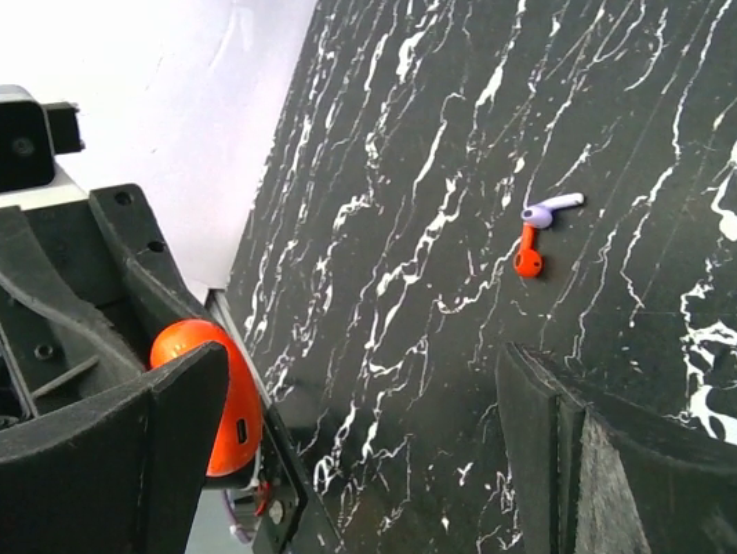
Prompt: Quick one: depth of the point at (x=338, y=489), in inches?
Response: 16.8 inches.

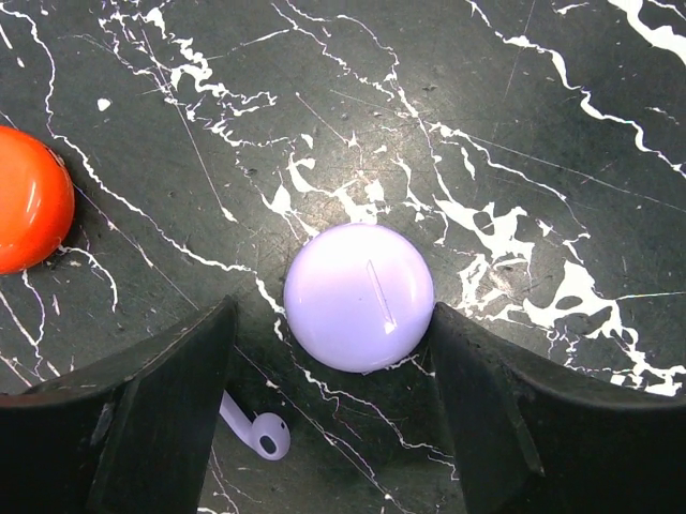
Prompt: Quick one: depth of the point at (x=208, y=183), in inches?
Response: 6.0 inches.

